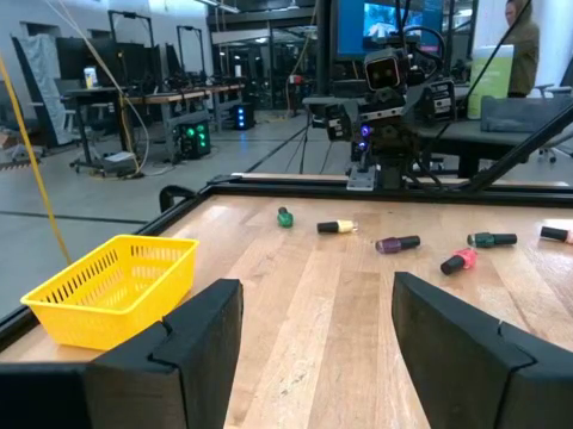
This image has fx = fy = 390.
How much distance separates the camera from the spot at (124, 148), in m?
4.678 meters
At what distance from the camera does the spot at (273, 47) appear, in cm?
535.6 centimeters
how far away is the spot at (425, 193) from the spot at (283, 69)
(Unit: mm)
5282 millimeters
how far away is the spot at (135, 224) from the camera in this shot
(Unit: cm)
292.8 centimeters
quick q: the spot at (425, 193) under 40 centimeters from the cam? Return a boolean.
False
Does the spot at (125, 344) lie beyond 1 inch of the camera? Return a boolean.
True
